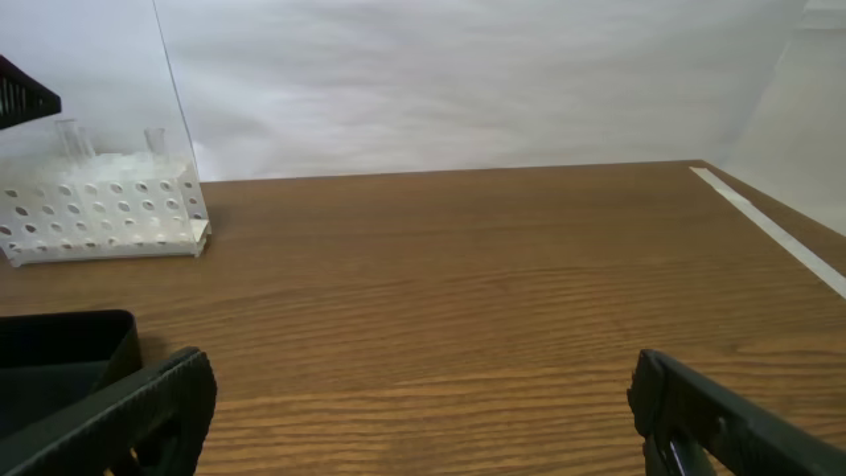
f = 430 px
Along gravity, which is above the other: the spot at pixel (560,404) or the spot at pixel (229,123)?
The spot at pixel (229,123)
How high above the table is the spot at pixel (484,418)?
Roughly 0.0cm
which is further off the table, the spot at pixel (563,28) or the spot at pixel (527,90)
The spot at pixel (563,28)
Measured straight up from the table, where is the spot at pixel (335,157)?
Roughly 2.8cm
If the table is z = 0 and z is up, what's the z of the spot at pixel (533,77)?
Roughly 13.2cm
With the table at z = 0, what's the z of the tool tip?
Roughly 17.5cm
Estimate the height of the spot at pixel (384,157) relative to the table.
Roughly 2.4cm
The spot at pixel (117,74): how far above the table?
Roughly 14.5cm
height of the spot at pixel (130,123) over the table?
Roughly 8.5cm
